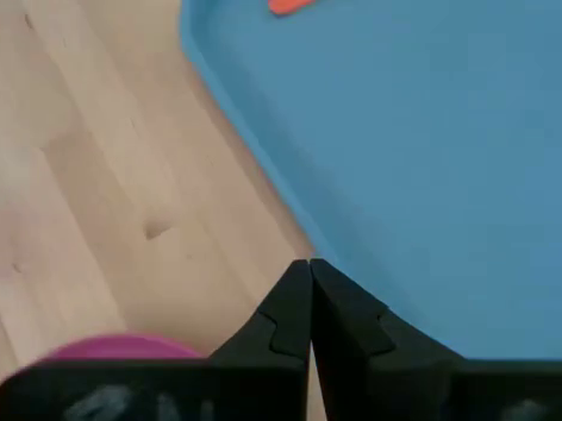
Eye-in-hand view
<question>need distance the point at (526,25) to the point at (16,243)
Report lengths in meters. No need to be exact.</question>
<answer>It's about 0.45 m.</answer>
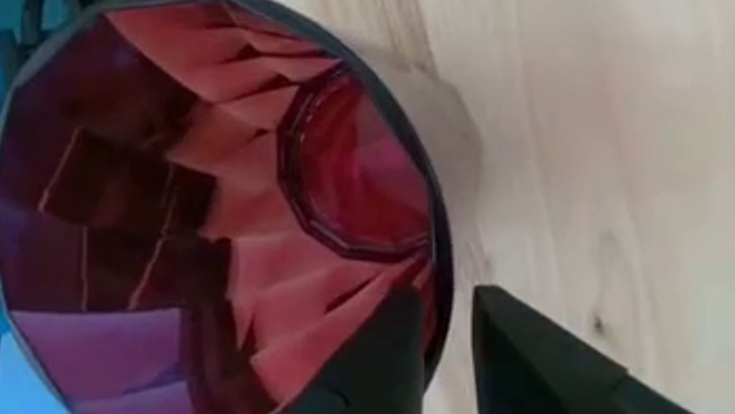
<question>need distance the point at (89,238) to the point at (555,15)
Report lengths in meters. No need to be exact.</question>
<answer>It's about 0.14 m.</answer>
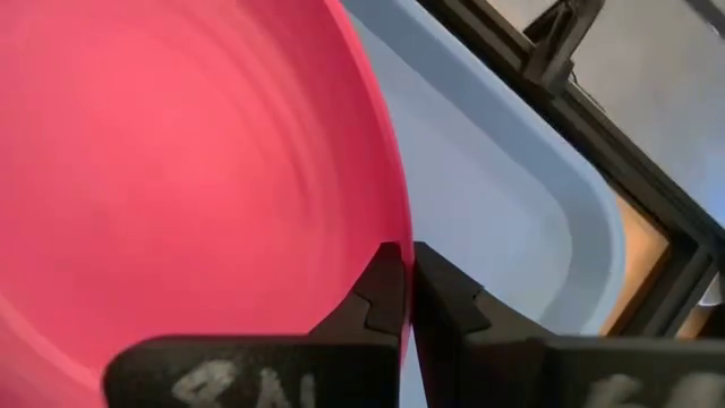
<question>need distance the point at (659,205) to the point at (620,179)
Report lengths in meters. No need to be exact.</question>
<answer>It's about 0.03 m.</answer>
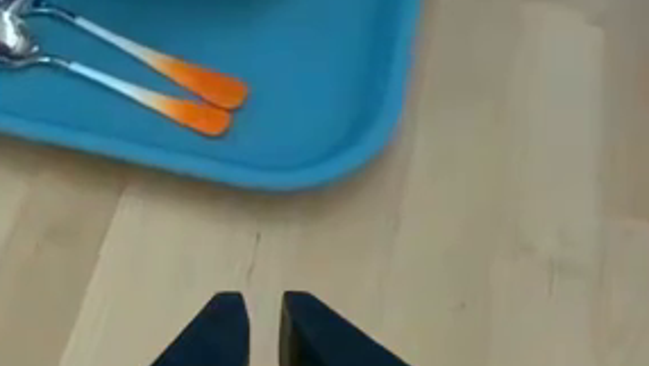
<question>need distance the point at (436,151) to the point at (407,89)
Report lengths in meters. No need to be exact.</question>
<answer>It's about 0.04 m.</answer>
